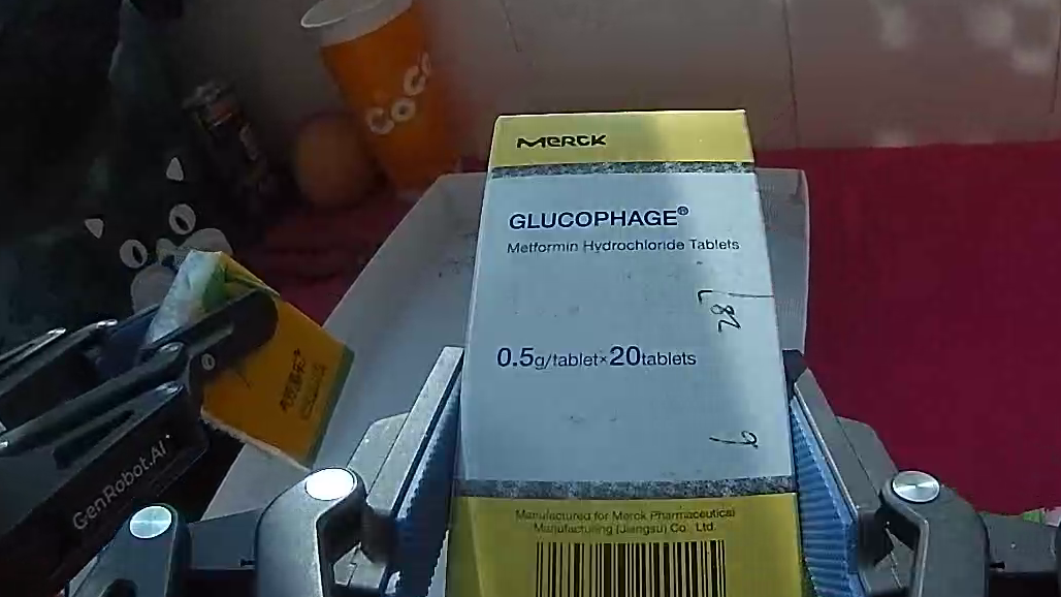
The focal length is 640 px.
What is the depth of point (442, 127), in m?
0.477
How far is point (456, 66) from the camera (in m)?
0.481
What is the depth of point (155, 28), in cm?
47.2
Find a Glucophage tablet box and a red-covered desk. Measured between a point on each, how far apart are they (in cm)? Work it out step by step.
Glucophage tablet box: pixel (627, 365), depth ≈ 10.2 cm
Red-covered desk: pixel (1039, 261), depth ≈ 30.9 cm
Offset across the image ≈ 24.2 cm
Depth offset = 30.9 − 10.2 = 20.7 cm
Distance = √(offset across the image² + depth offset²) = √(24.2² + 20.7²) = 31.8 cm
